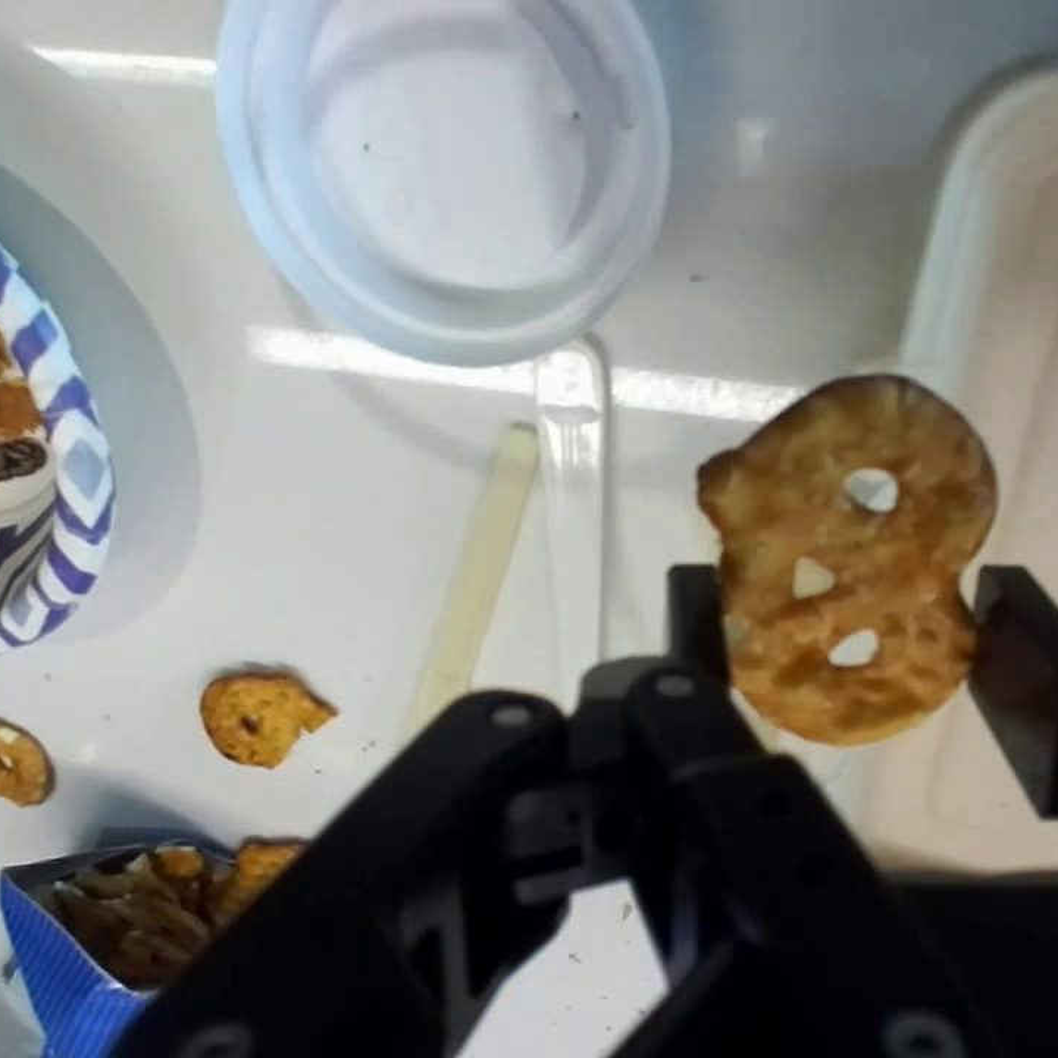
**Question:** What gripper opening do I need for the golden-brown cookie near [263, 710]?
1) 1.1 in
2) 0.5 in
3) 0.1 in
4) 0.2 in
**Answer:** 1)

